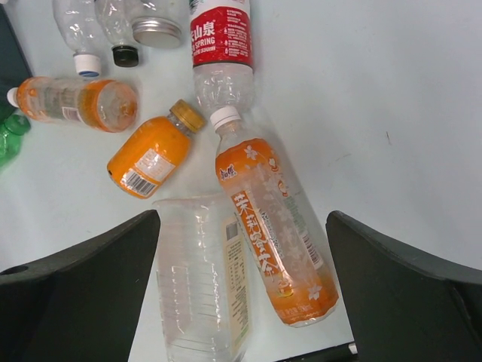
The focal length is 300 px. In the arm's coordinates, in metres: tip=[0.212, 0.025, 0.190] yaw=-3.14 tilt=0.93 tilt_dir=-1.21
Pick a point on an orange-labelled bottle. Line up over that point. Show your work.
Orange-labelled bottle: pixel (101, 105)
Spot straight below the gripper: (314, 192)
Error right in the image ≈ -0.234 m
Error up in the image ≈ 0.100 m
Image right, in the arm's axes = (cos(yaw), sin(yaw)) = (cos(-3.14), sin(-3.14)) = (-1.000, -0.002)
Image up, in the arm's axes = (-sin(yaw), cos(yaw)) = (0.002, -1.000)
Move = error right × image right + error up × image up = -0.234 × (-1.000, -0.002) + 0.100 × (0.002, -1.000) = (0.234, -0.100) m
Goal = tip + move = (0.212, 0.025) + (0.234, -0.100) = (0.446, -0.075) m
Length of the move = √(0.234² + (-0.100)²) = 0.254 m
Lined up already (within 0.02 m)? 0.254 ≥ 0.02, so no
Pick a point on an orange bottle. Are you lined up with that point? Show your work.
Orange bottle: pixel (158, 147)
Spot straight below the gripper: (314, 192)
Error right in the image ≈ -0.153 m
Error up in the image ≈ 0.048 m
Image right, in the arm's axes = (cos(yaw), sin(yaw)) = (cos(-3.14), sin(-3.14)) = (-1.000, -0.002)
Image up, in the arm's axes = (-sin(yaw), cos(yaw)) = (0.002, -1.000)
Move = error right × image right + error up × image up = -0.153 × (-1.000, -0.002) + 0.048 × (0.002, -1.000) = (0.153, -0.048) m
Goal = tip + move = (0.212, 0.025) + (0.153, -0.048) = (0.365, -0.023) m
Length of the move = √(0.153² + (-0.048)²) = 0.160 m
Lined up (within 0.02 m)? 0.160 ≥ 0.02, so no
